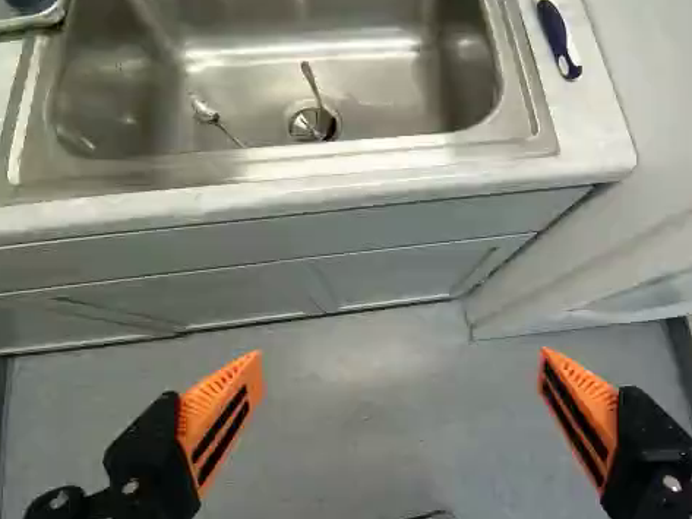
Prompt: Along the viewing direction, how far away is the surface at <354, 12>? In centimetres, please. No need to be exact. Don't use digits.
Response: Sixty-seven centimetres

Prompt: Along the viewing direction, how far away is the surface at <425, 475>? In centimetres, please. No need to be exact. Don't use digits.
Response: One hundred three centimetres

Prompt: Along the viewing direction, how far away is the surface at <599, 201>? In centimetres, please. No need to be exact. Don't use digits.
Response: Forty-four centimetres

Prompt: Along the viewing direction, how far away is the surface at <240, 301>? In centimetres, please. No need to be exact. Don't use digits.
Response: Eighty-five centimetres

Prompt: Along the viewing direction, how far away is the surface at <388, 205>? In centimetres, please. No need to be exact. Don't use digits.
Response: Forty-two centimetres

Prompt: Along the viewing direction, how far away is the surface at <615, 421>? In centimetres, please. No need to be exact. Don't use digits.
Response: Eleven centimetres

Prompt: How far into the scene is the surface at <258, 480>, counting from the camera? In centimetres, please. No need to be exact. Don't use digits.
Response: One hundred seven centimetres

